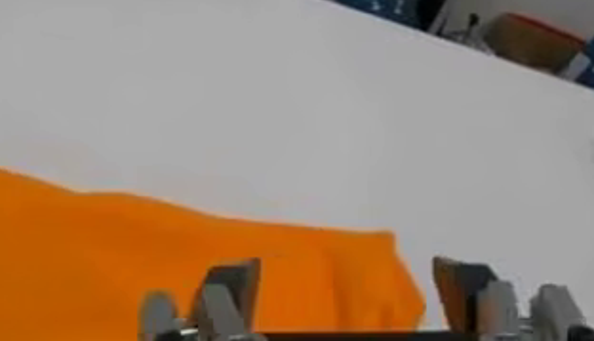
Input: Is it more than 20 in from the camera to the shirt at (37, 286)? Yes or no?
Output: No
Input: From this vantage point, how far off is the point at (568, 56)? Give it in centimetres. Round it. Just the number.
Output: 226
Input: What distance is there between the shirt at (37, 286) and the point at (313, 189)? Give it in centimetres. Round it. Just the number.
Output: 19
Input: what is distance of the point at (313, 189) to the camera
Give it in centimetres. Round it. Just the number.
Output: 43
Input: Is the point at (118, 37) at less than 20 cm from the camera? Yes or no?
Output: No
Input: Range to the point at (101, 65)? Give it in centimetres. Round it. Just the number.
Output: 44
